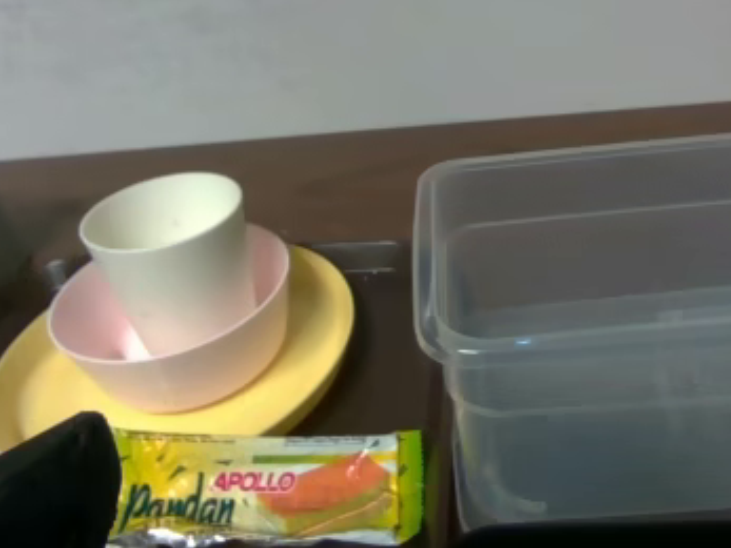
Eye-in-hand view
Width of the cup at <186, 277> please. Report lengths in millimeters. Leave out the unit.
64
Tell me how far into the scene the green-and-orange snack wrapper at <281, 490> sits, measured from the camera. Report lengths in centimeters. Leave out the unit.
27.4
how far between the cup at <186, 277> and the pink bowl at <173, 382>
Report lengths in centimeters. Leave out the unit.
5.0
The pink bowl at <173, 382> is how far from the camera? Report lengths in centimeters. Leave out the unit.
31.3
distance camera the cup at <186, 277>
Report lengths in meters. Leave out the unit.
0.307
